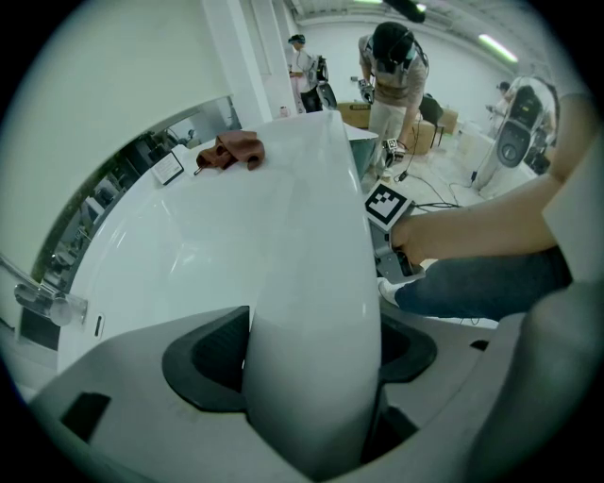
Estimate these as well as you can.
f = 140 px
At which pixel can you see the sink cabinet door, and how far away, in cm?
not in the image
Which has more distance from the camera: the point at (360, 334) or the point at (408, 212)?
the point at (408, 212)
Give a pixel on a reddish-brown rag, and its distance along the optical axis in cm.
(231, 152), 18.4cm
